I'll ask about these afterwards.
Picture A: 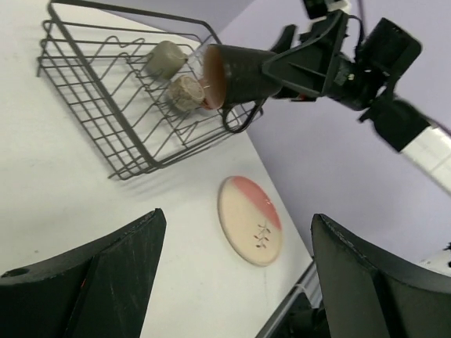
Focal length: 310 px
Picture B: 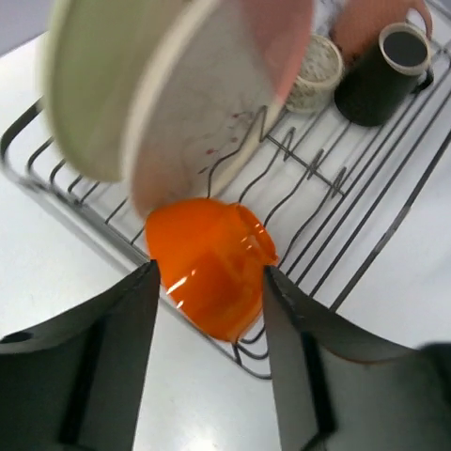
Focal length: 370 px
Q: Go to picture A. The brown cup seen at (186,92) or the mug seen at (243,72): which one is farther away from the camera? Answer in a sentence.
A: Of the brown cup seen at (186,92) and the mug seen at (243,72), the one farther from the camera is the brown cup.
